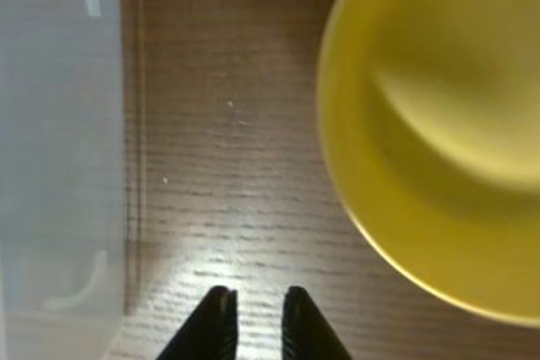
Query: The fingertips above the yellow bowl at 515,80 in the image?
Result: no
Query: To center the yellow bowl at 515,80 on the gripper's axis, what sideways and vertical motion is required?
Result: 84 millimetres right, 32 millimetres up
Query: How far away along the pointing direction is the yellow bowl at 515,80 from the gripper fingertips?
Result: 73 millimetres
